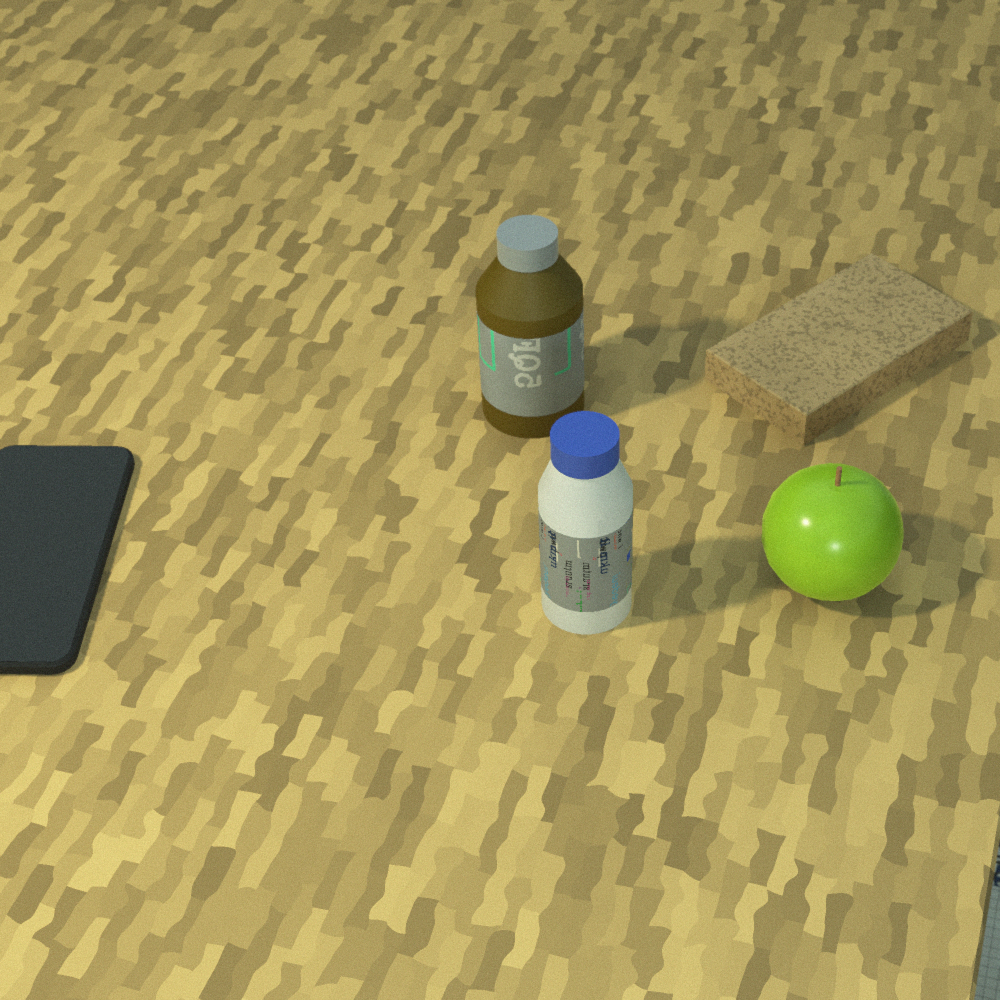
For this image, is the camera closer to the bottle @ (585, 526) or not, when compared with the box @ (837, 347)?
1) No 2) Yes
2

Kindly provide the distance between the spot at pixel (634, 487) and the box @ (837, 347).
1) 11.1 inches 2) 5.4 inches
2

Looking at this photo, is the spot at pixel (454, 136) or the spot at pixel (634, 487) farther from where the picture was taken?
1) the spot at pixel (454, 136) 2) the spot at pixel (634, 487)
1

Find the real distance, not the image one, between the bottle @ (585, 526) and the spot at pixel (493, 249).
1) 25.9 inches 2) 53.8 inches 3) 12.4 inches
3

